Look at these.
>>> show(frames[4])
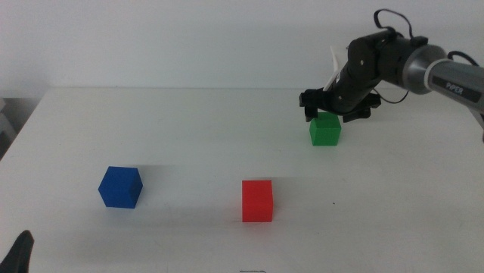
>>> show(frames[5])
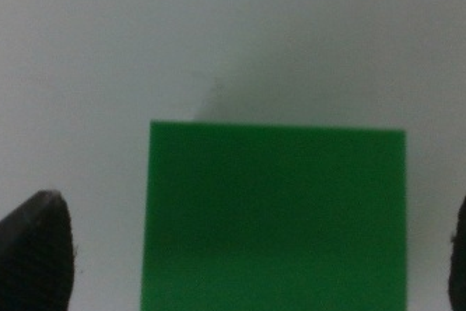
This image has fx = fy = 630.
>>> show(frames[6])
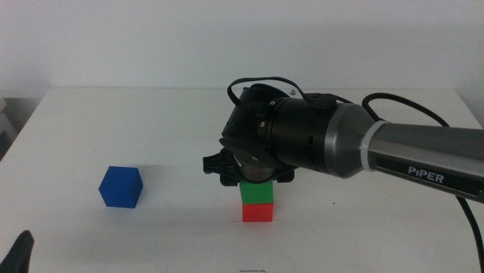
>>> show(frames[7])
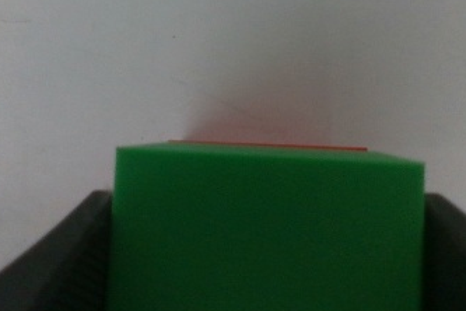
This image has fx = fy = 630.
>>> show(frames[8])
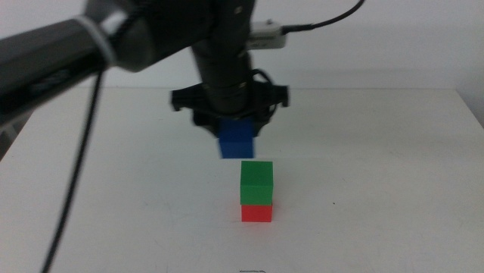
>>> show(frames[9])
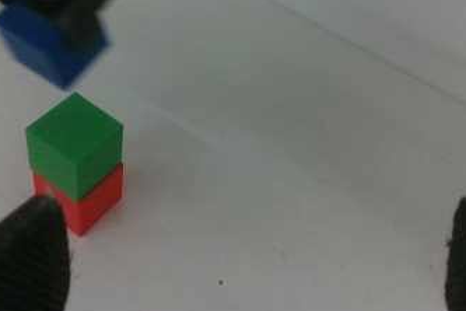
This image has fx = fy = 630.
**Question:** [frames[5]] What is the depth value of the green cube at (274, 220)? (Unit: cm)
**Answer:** 13.4

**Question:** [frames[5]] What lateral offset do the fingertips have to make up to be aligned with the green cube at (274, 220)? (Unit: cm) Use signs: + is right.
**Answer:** 0.4

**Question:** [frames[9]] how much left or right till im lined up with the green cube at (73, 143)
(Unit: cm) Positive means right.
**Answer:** -11.8

